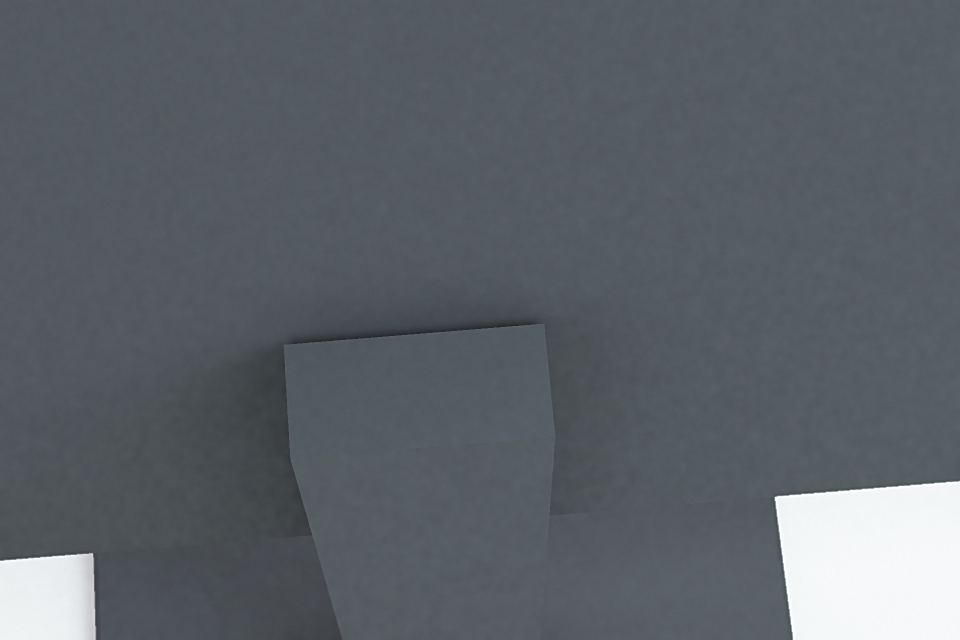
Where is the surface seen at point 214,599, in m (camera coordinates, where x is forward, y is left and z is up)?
(0.761, 0.084, -0.089)

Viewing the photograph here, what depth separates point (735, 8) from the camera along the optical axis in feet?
1.241

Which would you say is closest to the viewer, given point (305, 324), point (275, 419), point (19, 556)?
point (305, 324)

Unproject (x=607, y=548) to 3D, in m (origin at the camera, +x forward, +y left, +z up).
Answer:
(0.766, -0.041, -0.073)

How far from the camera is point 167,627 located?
75.8cm

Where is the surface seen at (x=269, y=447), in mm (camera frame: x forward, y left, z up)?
(576, 51, -31)

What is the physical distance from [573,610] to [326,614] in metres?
0.078

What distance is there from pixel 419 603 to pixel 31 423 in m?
0.130

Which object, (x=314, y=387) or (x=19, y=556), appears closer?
(x=314, y=387)

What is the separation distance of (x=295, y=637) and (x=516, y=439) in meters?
0.279

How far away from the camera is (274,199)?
43.5 cm

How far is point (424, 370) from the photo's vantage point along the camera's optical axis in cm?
50.2

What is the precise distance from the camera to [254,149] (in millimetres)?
413

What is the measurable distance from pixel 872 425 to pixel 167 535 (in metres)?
0.190

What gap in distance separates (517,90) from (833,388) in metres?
0.194

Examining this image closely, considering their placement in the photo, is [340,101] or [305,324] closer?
[340,101]

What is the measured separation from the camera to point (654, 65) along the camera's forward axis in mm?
395

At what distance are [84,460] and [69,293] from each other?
0.366 feet

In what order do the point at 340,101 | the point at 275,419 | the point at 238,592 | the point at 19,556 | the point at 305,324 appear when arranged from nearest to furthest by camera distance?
the point at 340,101 → the point at 305,324 → the point at 275,419 → the point at 19,556 → the point at 238,592

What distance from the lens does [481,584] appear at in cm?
61.3

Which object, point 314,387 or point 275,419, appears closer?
point 314,387

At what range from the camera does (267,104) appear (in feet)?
1.302

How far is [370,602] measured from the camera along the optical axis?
62.1 centimetres
